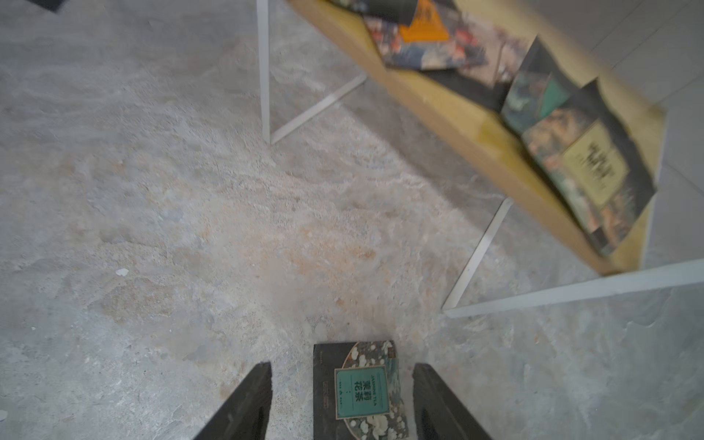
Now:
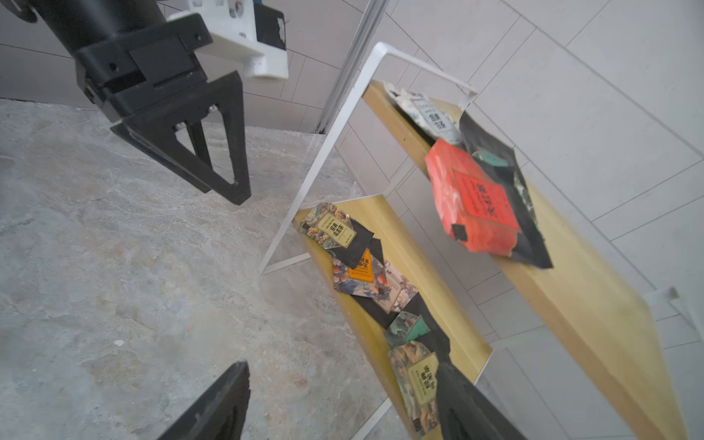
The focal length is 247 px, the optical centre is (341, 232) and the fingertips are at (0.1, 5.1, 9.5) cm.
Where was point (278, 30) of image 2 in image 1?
out of view
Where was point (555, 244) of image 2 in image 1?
out of view
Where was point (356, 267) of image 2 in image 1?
[412, 24]
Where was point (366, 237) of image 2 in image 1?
out of view
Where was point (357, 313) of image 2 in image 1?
[440, 99]
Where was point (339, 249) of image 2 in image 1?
[373, 1]
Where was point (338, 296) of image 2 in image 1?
[398, 81]
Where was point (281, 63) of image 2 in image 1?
out of view
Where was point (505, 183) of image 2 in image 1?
out of view
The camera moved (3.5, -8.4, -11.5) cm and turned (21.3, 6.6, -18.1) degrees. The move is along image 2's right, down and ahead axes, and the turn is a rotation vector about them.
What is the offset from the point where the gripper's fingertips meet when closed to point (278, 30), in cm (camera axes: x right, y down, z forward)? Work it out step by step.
In image 1: out of view, so can't triangulate
Depth ~ 20.6 cm
Right of the camera ~ -5.2 cm
Down from the camera ~ -15.8 cm
From the fingertips = (right, down, depth) - fingertips = (-5.2, -15.8, 20.6) - (0.1, 5.1, 9.5) = (-5.3, -20.9, 11.1) cm
Would the fingertips close on that exact spot? no
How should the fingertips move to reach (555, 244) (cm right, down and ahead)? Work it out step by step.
In image 1: out of view, so can't triangulate
Depth ~ 20.6 cm
Right of the camera = (x - centre x) * depth / focal length = (555 - 341) * 20.6 / 247 = 17.8 cm
Down from the camera = (y - centre y) * depth / focal length = (244 - 232) * 20.6 / 247 = 1.0 cm
From the fingertips = (right, down, depth) - fingertips = (17.8, 1.0, 20.6) - (0.1, 5.1, 9.5) = (17.7, -4.1, 11.1) cm
Would the fingertips close on that exact spot? no
